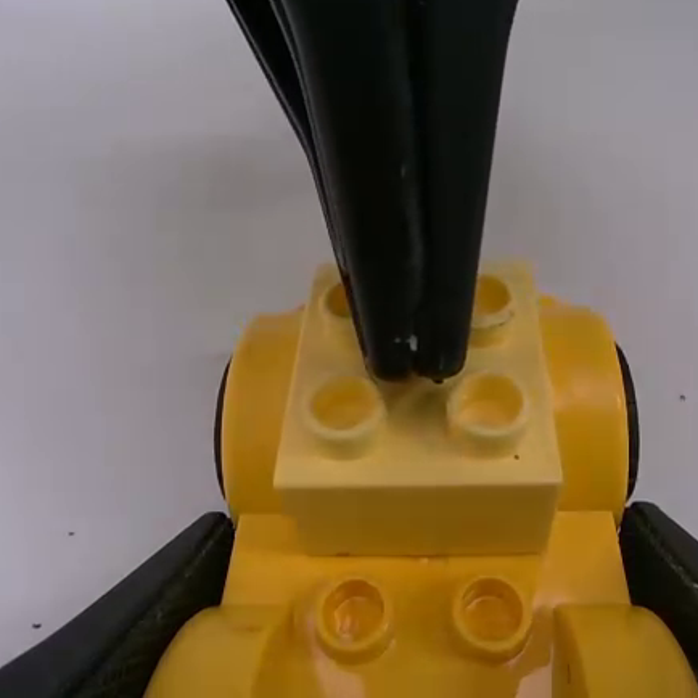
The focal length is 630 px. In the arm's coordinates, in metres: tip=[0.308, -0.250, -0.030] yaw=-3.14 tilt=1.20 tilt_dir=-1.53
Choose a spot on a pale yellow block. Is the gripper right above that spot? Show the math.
Pale yellow block: pixel (418, 489)
Spot straight below the gripper: (427, 545)
Gap right in the picture ≈ 0.001 m
Gap up in the picture ≈ -0.005 m, after correcting for the viewing angle (in raw pixels, the point is above the landing spot)
Picture right, in the arm's axes = (cos(yaw), sin(yaw)) = (cos(-3.14), sin(-3.14)) = (-1.000, -0.002)
Picture up, in the arm's axes = (-sin(yaw), cos(yaw)) = (0.002, -1.000)
Move = gap right × picture right + gap up × picture up = 0.001 × (-1.000, -0.002) + (-0.005) × (0.002, -1.000) = (-0.001, 0.005) m
New position = tip + move = (0.308, -0.250) + (-0.001, 0.005) = (0.307, -0.245) m
Distance to move = √((-0.001)² + 0.005²) = 0.005 m
Lined up (within 0.02 m)? 0.005 < 0.02, so yes
